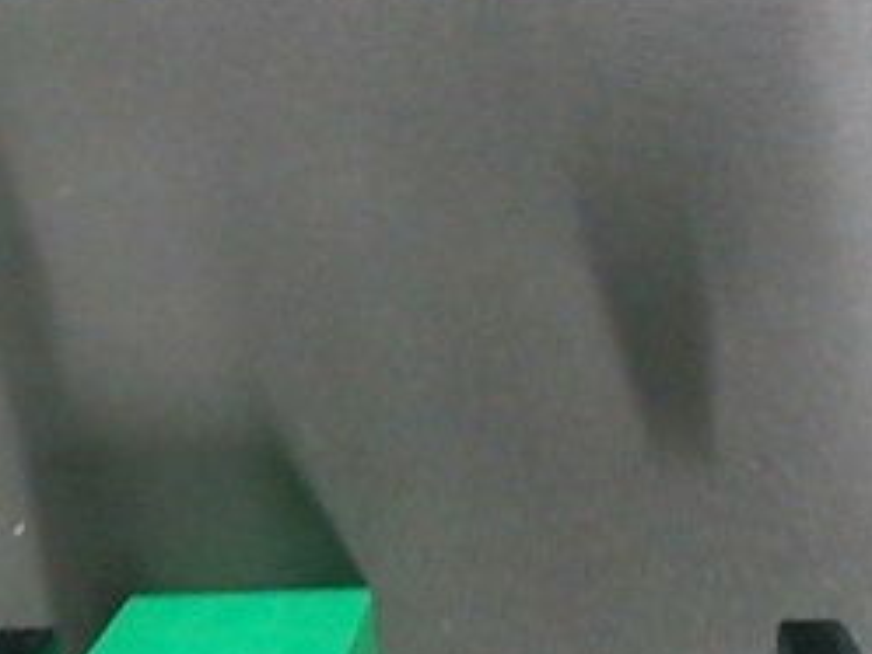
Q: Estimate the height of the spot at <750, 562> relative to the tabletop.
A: About 0 mm
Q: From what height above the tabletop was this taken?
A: About 167 mm
